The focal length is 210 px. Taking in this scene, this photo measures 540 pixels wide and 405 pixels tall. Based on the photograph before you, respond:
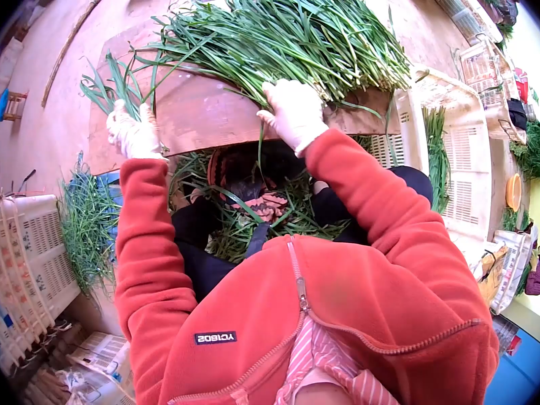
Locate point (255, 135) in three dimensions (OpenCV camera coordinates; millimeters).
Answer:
(-29, -133, 393)

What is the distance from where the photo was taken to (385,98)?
15.58 inches

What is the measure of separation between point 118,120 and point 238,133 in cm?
23.0

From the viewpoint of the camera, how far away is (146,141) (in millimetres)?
254

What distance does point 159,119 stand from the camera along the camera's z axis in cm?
37.0

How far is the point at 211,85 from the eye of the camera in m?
0.368

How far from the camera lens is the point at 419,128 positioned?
39.8 centimetres

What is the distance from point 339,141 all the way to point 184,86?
33.6 centimetres

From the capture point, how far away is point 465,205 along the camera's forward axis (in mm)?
595

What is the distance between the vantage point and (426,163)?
0.409 metres

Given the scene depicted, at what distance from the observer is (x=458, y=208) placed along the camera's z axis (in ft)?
2.107

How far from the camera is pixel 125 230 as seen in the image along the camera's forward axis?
9.14 inches

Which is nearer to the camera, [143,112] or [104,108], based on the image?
[143,112]

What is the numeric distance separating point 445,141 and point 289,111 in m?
0.884

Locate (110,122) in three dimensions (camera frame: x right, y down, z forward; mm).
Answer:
(-276, -139, 259)

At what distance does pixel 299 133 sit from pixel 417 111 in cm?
37.6

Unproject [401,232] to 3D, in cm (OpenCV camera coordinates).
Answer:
(16.7, 3.7, 22.2)

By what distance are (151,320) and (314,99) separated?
1.228ft

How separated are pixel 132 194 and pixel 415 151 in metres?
0.625
